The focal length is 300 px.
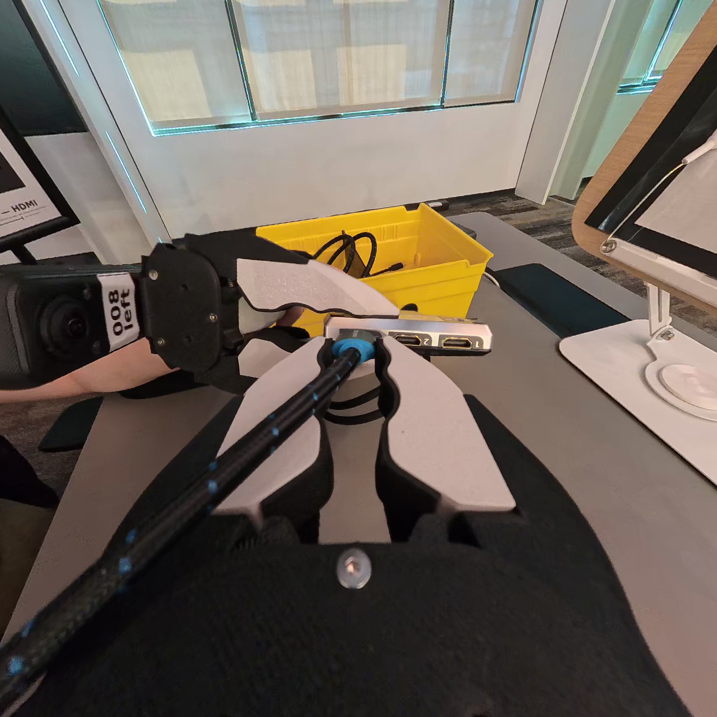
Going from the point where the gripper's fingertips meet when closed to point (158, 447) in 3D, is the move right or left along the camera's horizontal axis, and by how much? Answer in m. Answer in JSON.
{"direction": "left", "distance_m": 0.206}

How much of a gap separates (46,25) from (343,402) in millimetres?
2661

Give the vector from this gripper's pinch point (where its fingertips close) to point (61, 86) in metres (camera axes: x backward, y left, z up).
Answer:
(-0.746, 0.878, 0.799)

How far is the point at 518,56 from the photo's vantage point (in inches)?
97.03

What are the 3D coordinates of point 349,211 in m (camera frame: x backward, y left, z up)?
(-2.796, 0.082, 1.366)

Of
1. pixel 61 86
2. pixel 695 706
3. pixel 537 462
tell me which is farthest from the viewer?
pixel 61 86

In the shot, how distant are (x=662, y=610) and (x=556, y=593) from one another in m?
0.26

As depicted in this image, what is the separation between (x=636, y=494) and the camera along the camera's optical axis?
255 mm

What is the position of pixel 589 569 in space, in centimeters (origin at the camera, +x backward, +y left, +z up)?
(-5.4, -4.1, -3.8)

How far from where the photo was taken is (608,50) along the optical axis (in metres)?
2.33

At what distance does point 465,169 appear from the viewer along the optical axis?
2.86 meters

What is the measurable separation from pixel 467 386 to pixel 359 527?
193 mm

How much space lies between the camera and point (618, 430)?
0.30m

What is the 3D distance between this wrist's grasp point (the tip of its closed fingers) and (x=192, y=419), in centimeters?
27.5

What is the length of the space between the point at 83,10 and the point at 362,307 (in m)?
2.90

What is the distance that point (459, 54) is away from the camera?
7.678 feet

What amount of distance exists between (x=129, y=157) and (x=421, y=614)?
2.96 meters

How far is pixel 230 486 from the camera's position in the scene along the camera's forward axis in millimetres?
67

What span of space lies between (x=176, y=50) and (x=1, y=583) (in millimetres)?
2819

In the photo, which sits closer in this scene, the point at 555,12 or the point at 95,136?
the point at 95,136

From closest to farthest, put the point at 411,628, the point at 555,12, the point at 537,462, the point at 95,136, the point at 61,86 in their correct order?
the point at 411,628, the point at 537,462, the point at 61,86, the point at 95,136, the point at 555,12

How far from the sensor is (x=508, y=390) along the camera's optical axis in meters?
0.34

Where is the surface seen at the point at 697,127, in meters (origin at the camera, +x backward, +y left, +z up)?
(-0.242, -0.273, 0.186)

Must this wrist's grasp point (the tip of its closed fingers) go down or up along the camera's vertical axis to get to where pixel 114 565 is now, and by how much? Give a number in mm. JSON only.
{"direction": "down", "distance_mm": 44}

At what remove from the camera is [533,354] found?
38.0 cm

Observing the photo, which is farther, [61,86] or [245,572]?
[61,86]

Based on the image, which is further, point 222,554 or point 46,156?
point 46,156
